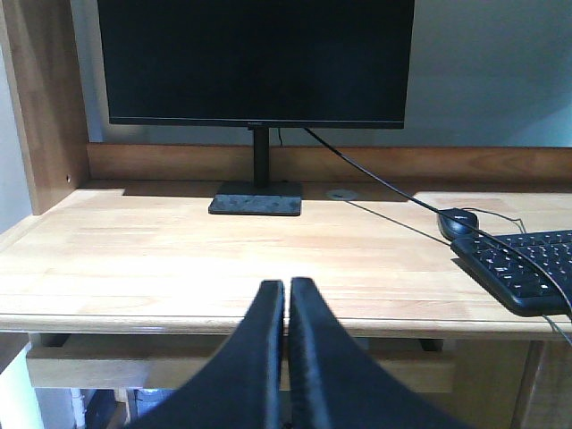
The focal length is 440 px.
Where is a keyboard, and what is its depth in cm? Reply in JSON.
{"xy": [527, 268], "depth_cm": 59.3}
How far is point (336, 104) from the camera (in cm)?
83.0
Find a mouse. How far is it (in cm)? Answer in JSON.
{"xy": [457, 222], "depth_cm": 72.0}
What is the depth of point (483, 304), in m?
0.56
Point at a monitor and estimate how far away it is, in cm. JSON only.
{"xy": [255, 63], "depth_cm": 80.3}
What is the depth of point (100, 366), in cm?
55.0
